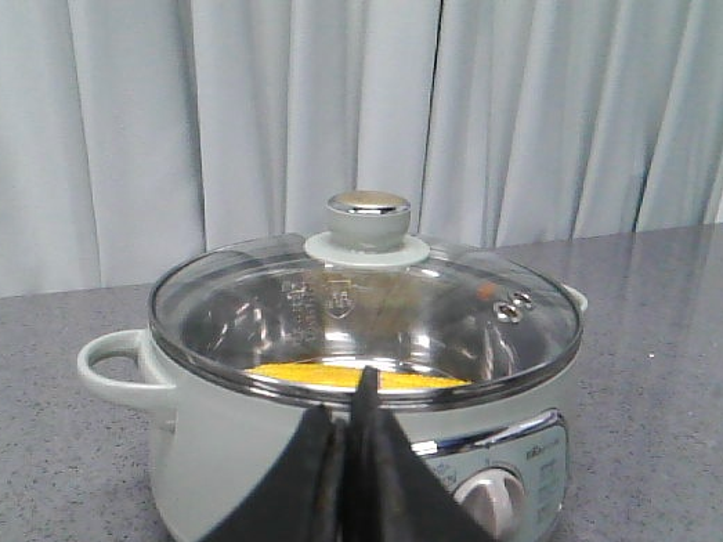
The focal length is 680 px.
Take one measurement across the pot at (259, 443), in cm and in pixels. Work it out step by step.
Real span ≈ 23.4 cm
Opposite edges: (77, 361), (561, 381)
Apparent span = √((561 − 77)² + (381 − 361)²) = 484 px
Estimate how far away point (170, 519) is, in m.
0.352
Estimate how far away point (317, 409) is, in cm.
12.3
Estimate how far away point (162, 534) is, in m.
0.403
